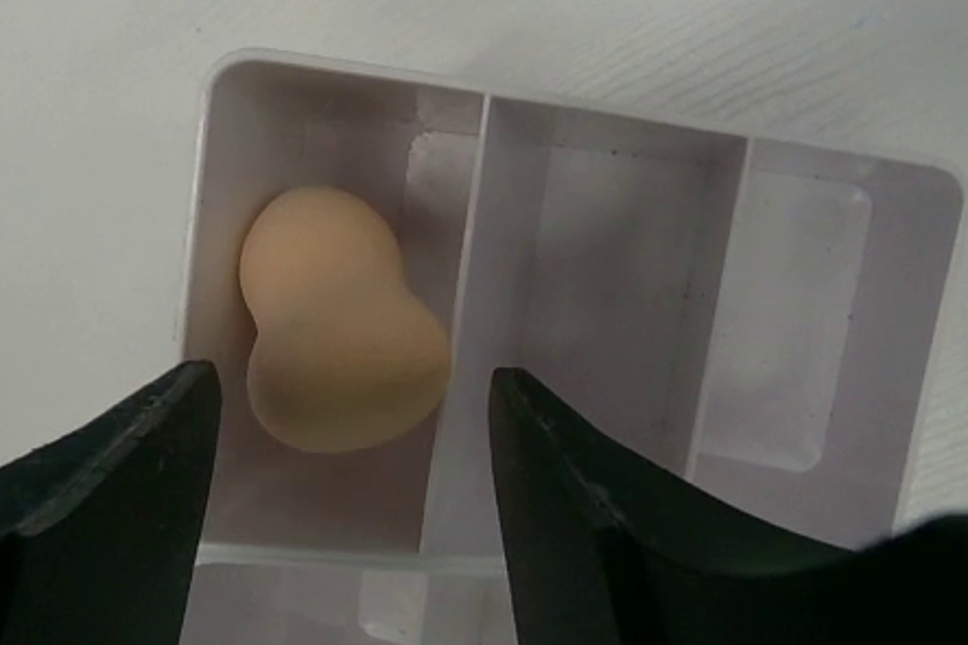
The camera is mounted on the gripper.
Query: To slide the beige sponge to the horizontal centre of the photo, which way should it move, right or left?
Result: right
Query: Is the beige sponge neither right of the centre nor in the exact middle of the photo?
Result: yes
